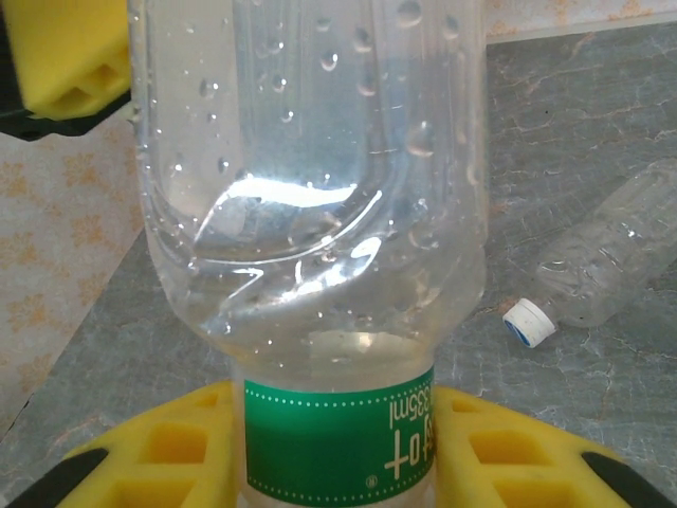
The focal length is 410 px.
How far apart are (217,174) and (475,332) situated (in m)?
0.310

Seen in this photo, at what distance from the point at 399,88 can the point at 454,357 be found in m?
0.302

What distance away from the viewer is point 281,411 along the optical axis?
0.222ft

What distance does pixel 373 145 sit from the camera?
70 millimetres

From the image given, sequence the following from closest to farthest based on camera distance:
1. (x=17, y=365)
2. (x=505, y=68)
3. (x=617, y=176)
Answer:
(x=617, y=176) → (x=505, y=68) → (x=17, y=365)

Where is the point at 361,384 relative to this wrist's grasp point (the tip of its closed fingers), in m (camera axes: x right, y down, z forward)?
(0.003, -0.013, -0.026)

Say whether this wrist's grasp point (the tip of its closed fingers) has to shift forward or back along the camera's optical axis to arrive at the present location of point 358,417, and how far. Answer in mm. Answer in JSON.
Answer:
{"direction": "back", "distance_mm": 27}

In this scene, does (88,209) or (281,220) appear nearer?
(281,220)

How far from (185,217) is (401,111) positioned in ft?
0.141

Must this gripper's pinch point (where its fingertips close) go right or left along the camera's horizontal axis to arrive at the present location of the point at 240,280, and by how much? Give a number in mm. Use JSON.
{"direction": "left", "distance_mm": 18}

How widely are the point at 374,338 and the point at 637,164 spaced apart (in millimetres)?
392

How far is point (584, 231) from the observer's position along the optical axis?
288mm

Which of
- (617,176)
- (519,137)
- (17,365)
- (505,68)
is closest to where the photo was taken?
(617,176)

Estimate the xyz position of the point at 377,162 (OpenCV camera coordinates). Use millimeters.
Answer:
(6, -15, 71)

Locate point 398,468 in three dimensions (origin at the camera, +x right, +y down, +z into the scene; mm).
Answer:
(9, 37, 69)

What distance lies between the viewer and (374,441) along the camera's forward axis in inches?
2.64

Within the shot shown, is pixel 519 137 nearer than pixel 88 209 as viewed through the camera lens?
Yes

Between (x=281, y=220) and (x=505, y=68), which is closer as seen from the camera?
(x=281, y=220)

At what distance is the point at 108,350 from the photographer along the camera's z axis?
0.526m

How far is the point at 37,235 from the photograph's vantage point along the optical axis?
587 mm

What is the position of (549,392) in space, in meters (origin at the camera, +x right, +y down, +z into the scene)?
(0.150, 0.102, 0.297)

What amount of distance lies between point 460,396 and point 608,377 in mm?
266

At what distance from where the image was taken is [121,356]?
50.9 centimetres

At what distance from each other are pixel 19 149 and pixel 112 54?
1.932 ft

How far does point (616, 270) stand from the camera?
269 millimetres

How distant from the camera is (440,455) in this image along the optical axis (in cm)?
6.9

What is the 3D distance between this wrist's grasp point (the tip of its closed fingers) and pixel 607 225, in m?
0.266
